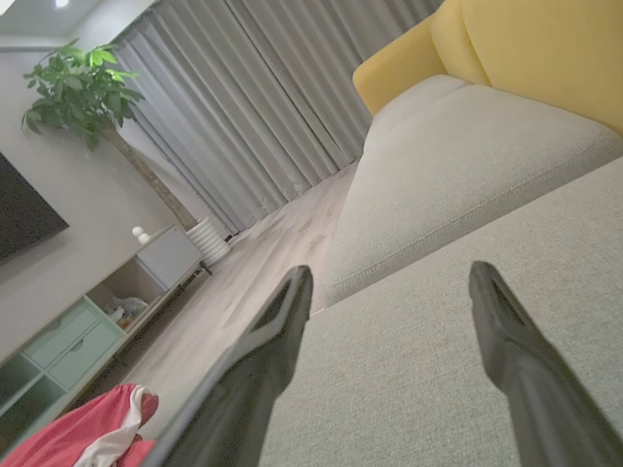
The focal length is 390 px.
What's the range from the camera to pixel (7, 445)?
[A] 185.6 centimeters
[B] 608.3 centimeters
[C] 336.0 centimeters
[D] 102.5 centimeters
[A]
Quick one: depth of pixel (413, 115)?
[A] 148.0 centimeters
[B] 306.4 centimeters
[A]
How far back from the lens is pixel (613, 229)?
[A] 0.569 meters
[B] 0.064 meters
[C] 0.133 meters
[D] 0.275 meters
[D]
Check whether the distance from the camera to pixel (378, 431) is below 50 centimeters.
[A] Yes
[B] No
[A]
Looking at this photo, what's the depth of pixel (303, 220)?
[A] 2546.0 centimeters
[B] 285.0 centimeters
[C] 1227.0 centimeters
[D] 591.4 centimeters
[B]
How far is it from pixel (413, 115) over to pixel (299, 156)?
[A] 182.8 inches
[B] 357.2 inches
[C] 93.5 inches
[C]
